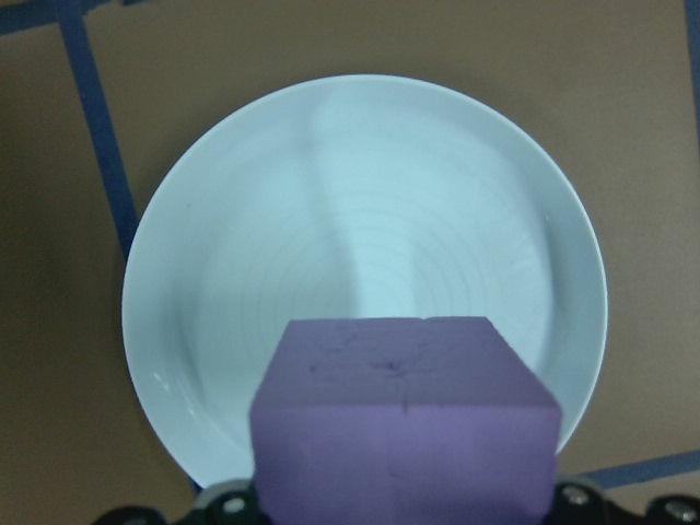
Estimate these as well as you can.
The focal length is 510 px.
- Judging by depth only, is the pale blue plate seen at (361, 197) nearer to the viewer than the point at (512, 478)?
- no
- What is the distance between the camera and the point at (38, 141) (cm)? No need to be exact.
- From where the picture was taken, the point at (38, 141) is about 22 centimetres away.
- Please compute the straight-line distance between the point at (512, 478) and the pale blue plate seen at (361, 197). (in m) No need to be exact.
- The point at (512, 478) and the pale blue plate seen at (361, 197) sit about 0.14 metres from each other.
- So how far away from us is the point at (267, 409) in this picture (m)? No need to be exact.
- From the lens, the point at (267, 409) is about 0.11 metres away.
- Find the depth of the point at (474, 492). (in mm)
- The point at (474, 492) appears at a camera distance of 112 millimetres.
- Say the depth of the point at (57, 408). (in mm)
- From the lens, the point at (57, 408) is about 240 millimetres away.
